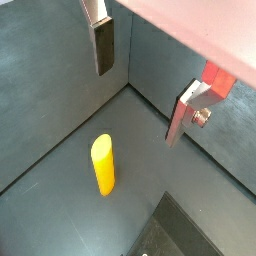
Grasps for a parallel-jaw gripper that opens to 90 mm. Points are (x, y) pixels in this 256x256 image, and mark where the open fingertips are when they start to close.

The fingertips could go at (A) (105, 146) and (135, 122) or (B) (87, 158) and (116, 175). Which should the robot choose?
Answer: B

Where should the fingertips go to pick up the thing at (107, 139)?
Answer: [[89, 164], [117, 159]]

